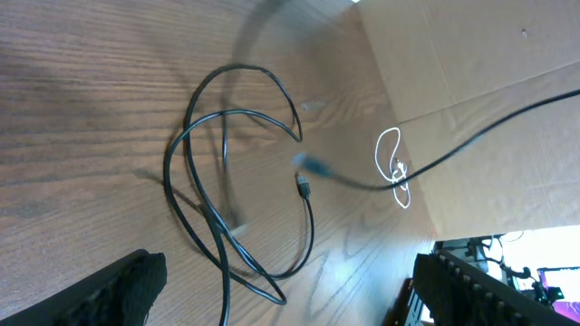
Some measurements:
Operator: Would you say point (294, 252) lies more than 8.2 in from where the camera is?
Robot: yes
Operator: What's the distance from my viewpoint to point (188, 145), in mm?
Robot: 296 mm, roughly.
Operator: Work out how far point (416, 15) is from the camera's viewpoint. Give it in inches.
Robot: Maybe 33.2 in.
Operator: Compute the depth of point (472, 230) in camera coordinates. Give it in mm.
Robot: The camera is 911 mm from point (472, 230).
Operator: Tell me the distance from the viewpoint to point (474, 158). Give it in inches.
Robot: Depth: 33.6 in.
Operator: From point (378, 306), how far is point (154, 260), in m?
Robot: About 0.525 m.
